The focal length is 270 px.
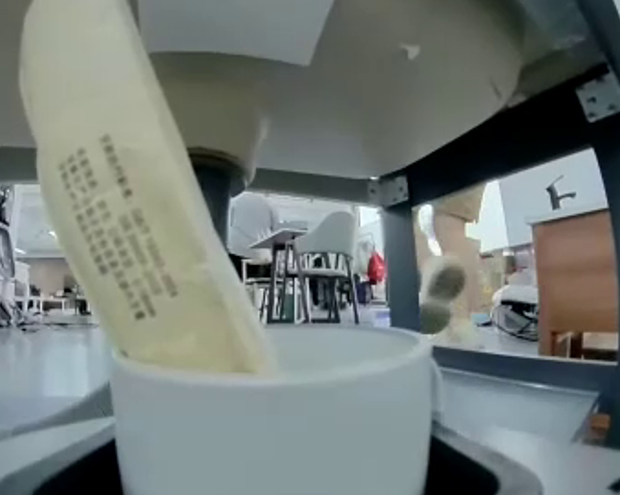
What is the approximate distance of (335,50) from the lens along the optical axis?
134 millimetres

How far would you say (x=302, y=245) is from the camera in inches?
68.42

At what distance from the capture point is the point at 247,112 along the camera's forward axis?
14.9cm

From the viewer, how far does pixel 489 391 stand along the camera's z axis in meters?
0.25

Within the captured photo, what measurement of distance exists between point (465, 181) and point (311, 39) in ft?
1.06

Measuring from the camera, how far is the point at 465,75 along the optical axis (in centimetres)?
16.5

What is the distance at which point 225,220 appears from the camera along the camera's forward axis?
6.39 inches

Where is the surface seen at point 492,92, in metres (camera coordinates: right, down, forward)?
(0.141, -0.121, 0.185)

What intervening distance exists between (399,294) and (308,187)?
0.23 m

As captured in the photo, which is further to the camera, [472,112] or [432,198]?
[432,198]

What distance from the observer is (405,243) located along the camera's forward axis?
1.513 ft

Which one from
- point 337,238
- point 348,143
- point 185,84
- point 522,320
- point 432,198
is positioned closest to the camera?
point 185,84

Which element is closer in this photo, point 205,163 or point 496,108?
point 205,163

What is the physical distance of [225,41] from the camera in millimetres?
112

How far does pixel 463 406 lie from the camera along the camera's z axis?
0.712 ft

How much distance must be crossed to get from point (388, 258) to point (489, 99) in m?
0.32

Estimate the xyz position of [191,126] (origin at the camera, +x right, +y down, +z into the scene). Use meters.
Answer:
(-0.061, -0.066, 0.135)

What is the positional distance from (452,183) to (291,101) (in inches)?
12.08

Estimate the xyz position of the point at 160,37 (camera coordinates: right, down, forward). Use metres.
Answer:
(-0.064, -0.099, 0.101)

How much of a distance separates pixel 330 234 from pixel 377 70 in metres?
1.62

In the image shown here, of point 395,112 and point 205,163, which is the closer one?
point 205,163

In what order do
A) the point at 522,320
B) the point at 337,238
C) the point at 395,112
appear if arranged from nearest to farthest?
1. the point at 395,112
2. the point at 522,320
3. the point at 337,238

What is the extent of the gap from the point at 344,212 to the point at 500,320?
1105 mm
